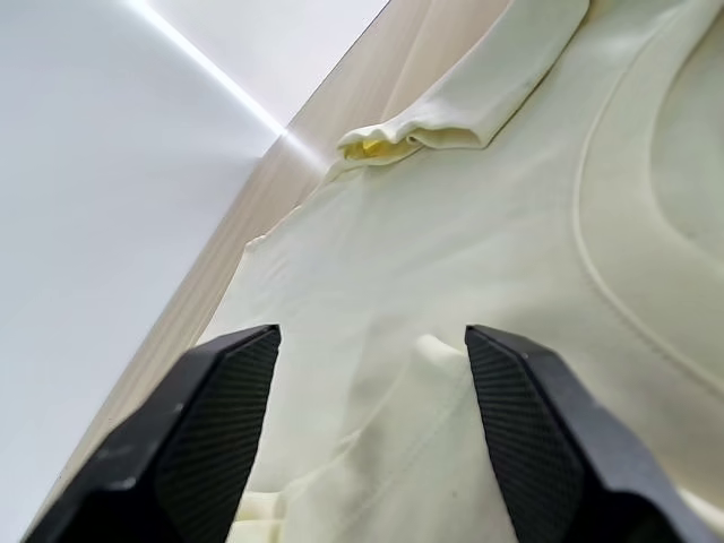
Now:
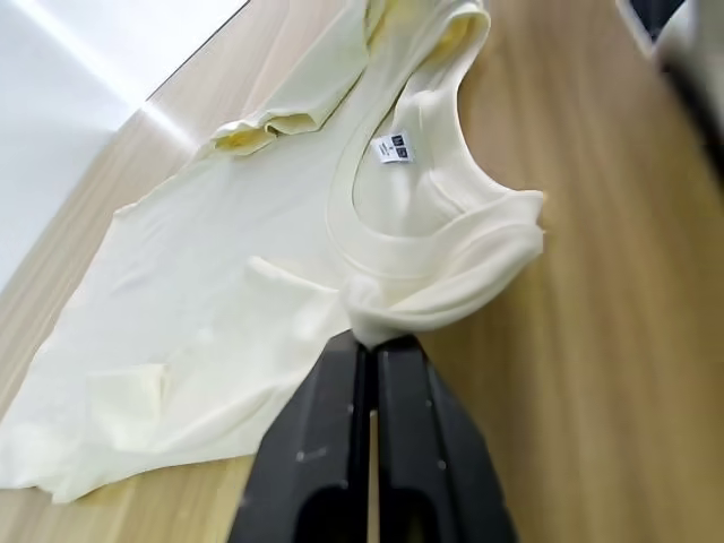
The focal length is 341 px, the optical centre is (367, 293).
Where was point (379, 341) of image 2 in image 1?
moved
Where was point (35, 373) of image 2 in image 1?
hidden
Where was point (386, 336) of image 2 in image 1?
moved
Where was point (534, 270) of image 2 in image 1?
out of view
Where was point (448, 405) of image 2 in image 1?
on the gripper
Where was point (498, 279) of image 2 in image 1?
out of view
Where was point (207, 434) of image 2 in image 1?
out of view
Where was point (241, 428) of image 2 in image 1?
out of view
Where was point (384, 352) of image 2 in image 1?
on the gripper
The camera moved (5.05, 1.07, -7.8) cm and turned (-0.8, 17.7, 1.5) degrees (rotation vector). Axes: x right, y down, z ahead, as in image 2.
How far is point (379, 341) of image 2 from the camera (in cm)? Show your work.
Match in image 1: it moved, so can't triangulate
Depth ≈ 8.1 cm
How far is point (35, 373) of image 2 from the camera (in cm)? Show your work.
Match in image 1: hidden, so can't triangulate
Depth ≈ 34.4 cm
